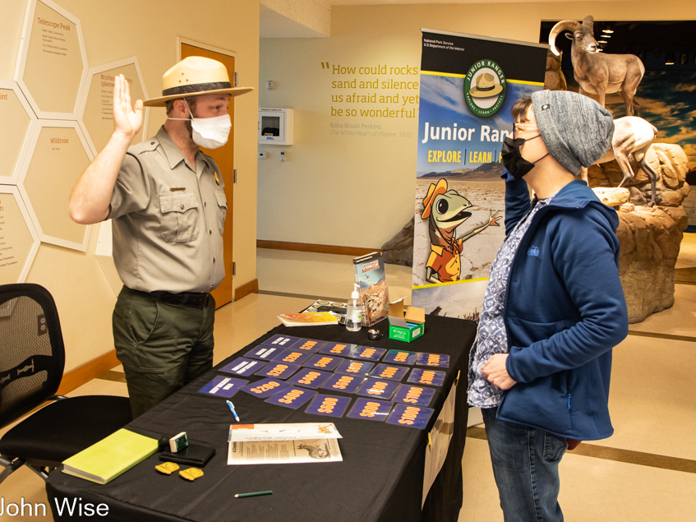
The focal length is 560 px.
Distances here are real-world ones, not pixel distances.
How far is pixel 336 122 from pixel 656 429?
586 centimetres

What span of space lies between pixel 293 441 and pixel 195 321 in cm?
82

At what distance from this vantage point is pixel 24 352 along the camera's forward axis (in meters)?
2.15

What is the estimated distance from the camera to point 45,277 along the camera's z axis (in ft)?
11.1

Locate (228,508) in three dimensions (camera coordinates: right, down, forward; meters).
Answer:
(-0.26, 0.53, 1.22)

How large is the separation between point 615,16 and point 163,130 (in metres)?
6.44

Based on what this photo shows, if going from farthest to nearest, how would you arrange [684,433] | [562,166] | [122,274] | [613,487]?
[684,433] → [613,487] → [122,274] → [562,166]

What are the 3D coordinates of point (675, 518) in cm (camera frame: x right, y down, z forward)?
(145, 114, 248)

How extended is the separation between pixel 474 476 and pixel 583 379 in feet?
5.16

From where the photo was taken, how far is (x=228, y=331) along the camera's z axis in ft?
15.4

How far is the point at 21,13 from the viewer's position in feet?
10.0

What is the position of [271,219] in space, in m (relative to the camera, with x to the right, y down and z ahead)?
(-1.16, -0.62, 8.59)

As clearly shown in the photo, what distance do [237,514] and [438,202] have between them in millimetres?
2421

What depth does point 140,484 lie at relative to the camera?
4.24ft

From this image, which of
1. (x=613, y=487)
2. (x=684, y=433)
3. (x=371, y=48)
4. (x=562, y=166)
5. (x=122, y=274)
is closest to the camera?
(x=562, y=166)

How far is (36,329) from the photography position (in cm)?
222

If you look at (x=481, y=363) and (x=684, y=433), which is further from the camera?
(x=684, y=433)

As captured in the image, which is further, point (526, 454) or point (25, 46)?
point (25, 46)

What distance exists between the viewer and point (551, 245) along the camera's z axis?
1388mm

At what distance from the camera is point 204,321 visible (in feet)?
7.18

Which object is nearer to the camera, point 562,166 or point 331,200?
point 562,166

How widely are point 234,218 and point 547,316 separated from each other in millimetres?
4423

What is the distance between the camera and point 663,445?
3.15 metres
